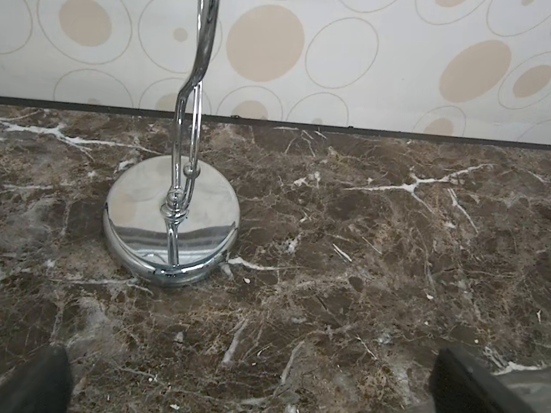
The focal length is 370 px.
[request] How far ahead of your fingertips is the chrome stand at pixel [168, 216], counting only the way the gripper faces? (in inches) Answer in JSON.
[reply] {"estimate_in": 9.7}
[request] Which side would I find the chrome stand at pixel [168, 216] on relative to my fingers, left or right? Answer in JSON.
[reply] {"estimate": "left"}
